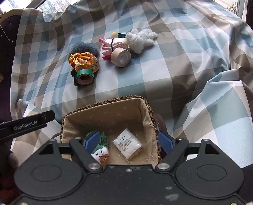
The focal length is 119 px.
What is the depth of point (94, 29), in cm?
46.6
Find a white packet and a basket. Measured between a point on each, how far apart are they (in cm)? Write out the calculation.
White packet: pixel (127, 145), depth ~ 27.1 cm
Basket: pixel (109, 116), depth ~ 29.3 cm
Gap across the image ~ 8.2 cm
Depth gap = 29.3 - 27.1 = 2.2 cm
Straight-line distance = sqrt(gap across the image**2 + depth gap**2) = sqrt(8.2**2 + 2.2**2) = 8.5 cm
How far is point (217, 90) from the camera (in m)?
0.167
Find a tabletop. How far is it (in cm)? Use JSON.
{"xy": [158, 75], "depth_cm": 26.1}
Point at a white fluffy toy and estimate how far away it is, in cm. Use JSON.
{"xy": [139, 38], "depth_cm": 27.9}
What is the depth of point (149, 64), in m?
0.282
